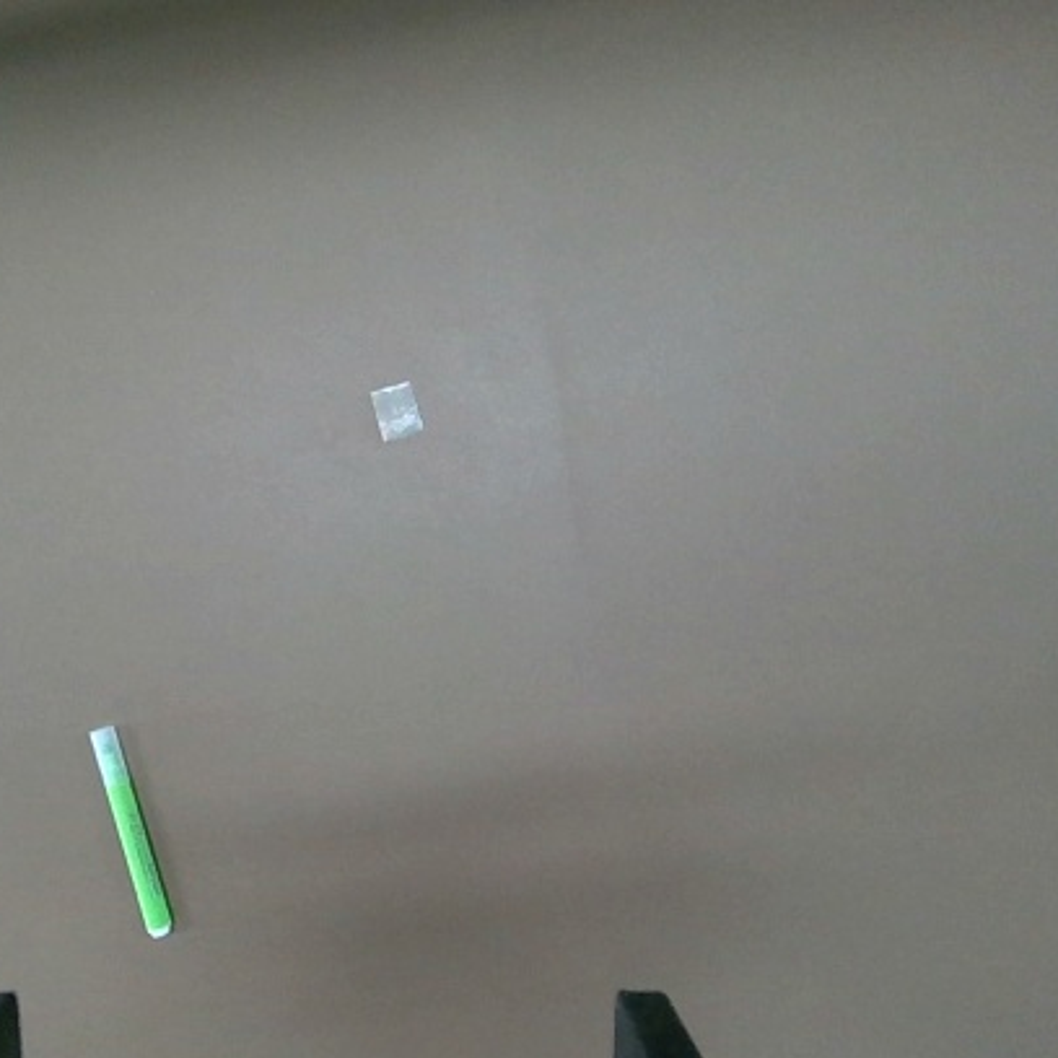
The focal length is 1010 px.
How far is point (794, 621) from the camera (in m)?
0.565
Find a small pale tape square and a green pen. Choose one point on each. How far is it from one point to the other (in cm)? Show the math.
Small pale tape square: pixel (395, 403), depth ≈ 58.0 cm
Green pen: pixel (107, 750), depth ≈ 61.2 cm
Gap in the image plane ≈ 26.9 cm
Depth gap = 61.2 - 58.0 = 3.2 cm
Distance = √(gap in the image plane² + depth gap²) = √(26.9² + 3.2²) = 27.1 cm
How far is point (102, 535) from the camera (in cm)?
60.4
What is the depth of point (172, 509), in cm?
59.8
